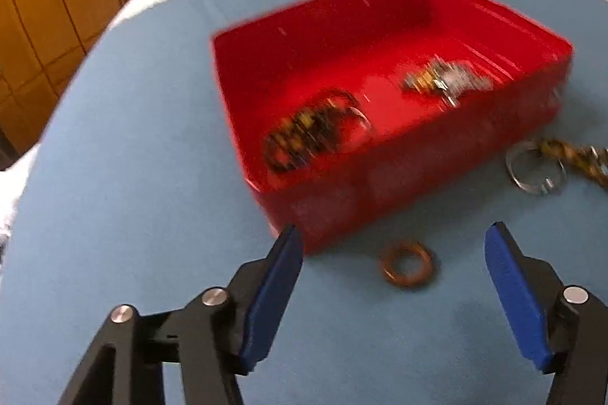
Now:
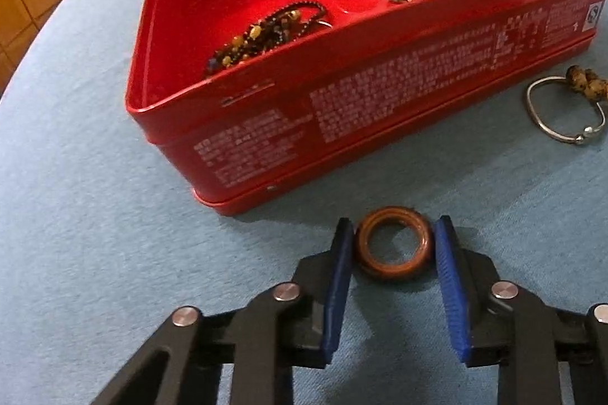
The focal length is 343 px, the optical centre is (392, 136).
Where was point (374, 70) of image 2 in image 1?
[406, 158]
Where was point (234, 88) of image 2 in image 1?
[325, 175]
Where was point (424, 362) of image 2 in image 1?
[447, 338]
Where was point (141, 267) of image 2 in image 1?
hidden
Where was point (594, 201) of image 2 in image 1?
[556, 231]
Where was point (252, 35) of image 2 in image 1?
[303, 123]
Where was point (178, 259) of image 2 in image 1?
hidden
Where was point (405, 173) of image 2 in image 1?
[426, 221]
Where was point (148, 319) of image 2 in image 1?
hidden
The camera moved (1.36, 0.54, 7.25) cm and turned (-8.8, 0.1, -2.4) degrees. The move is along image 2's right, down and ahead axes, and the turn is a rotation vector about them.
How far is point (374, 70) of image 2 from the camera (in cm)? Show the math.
In image 1: (406, 158)
Lens distortion: small
Without the rotation = (406, 158) rotated by (8.8, -0.1, 2.4) degrees = (406, 106)
Disparity in y = 106 − 70 = 36 px
Pixels from centre = 106 − 136 = -30 px
Depth = (focal length × move down − pixels from centre × move ahead) / disparity = (343 × 0.54 − (-30) × 7.25) / 36 = (185.22 − (-217.5)) / 36 = 402.72 / 36 = 11.2 cm
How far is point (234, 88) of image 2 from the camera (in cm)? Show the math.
In image 1: (325, 175)
Lens distortion: too large to triangulate
Depth ≈ 9.2 cm
